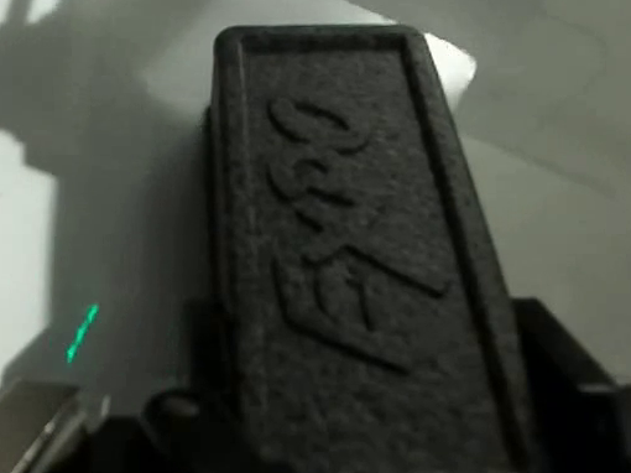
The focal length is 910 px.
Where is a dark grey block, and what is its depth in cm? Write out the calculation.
Position in the image: (359, 178)
Opposite edges: (223, 309), (495, 254)
Apparent size = √((495 - 223)² + (309 - 254)²) = 278 px
Real size ≈ 4.9 cm
Depth = focal length × real size / apparent size = 910 × 4.9 / 278 = 16.0 cm
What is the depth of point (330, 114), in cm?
18.4
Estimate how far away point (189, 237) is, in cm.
20.1
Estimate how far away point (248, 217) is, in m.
0.163
